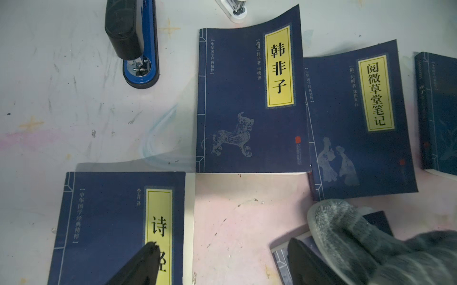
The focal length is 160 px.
The real-world width of the cover at column 253, row 132 is close to 124 mm.
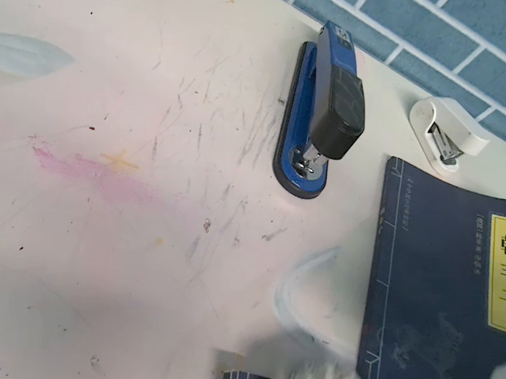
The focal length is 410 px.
The real-world width of the small white stapler is close to 59 mm.
